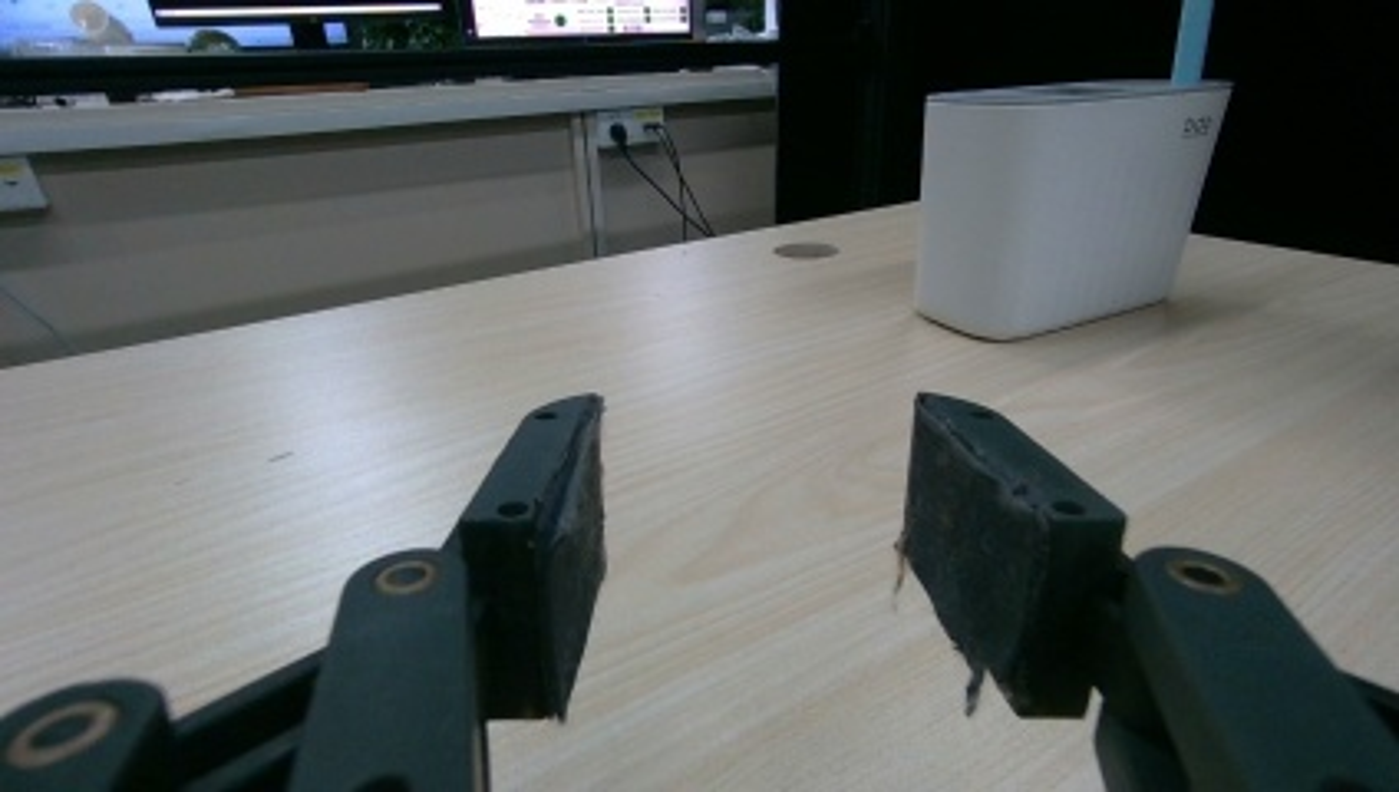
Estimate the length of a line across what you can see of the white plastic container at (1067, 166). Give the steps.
Real size ≈ 14.3 cm
Edges: (922, 211), (1192, 211)
Size in the image = 1192 - 922 = 270 px
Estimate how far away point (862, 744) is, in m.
0.153
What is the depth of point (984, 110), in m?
0.315
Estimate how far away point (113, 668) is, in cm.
17.8
